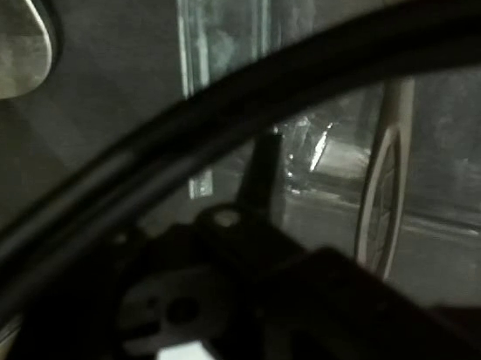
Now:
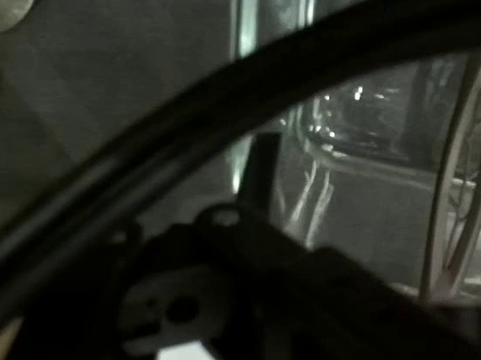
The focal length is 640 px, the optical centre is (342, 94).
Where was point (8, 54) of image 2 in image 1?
[34, 109]
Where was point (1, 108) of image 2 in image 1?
[28, 152]
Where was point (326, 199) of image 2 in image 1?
hidden
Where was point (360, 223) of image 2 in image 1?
hidden
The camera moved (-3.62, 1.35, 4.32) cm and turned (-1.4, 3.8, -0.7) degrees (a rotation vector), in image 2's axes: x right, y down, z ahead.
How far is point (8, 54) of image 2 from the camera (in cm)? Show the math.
Match in image 1: (34, 109)
Lens distortion: small
Without the rotation = (34, 109) rotated by (1.4, -3.8, 0.7) degrees = (-20, 89)
Disparity in y = 89 - 54 = 35 px
Pixels from centre = 89 - 94 = -5 px
Depth = (focal length × move down - pixels from centre × move ahead) / disparity = (640 × 1.35 - (-5) × 4.32) / 35 = (864 - (-21.6)) / 35 = 885.6 / 35 = 25.3 cm
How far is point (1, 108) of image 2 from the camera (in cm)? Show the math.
Match in image 1: (28, 152)
Lens distortion: small
Without the rotation = (28, 152) rotated by (1.4, -3.8, 0.7) degrees = (-26, 134)
Disparity in x = -26 - 1 = -27 px
Pixels from centre = -26 - 342 = -368 px
Depth = (focal length × move right - pixels from centre × move ahead) / disparity = (640 × (-3.62) - (-368) × 4.32) / (-27) = (-2316.8 - (-1589.76)) / (-27) = -727.04 / (-27) = 26.9 cm
